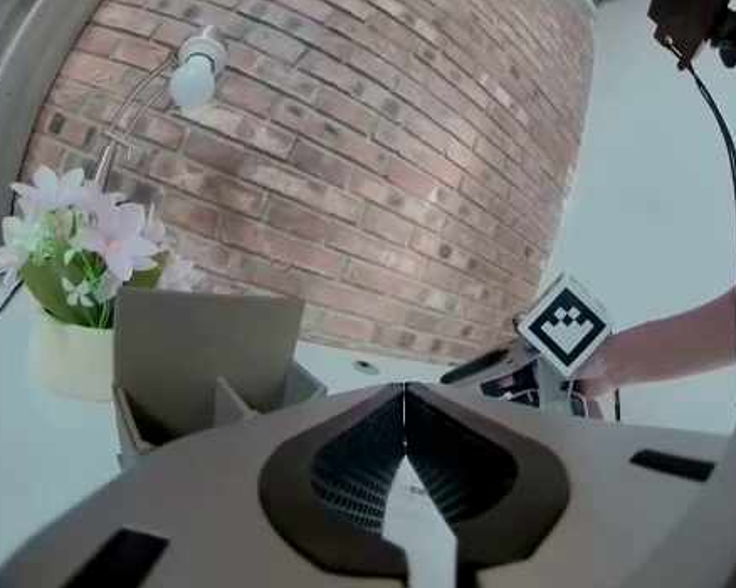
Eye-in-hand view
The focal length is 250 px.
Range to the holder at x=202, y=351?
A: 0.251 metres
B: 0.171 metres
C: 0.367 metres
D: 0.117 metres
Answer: B
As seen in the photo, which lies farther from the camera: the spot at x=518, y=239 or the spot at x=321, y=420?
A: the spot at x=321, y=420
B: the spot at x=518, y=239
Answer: B
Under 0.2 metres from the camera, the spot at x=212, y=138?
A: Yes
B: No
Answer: B
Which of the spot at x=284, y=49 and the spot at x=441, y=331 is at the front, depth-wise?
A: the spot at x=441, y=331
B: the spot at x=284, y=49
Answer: B
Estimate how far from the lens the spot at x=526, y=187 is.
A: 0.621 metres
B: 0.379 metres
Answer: A
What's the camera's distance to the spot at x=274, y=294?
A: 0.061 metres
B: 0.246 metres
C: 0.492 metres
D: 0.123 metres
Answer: C
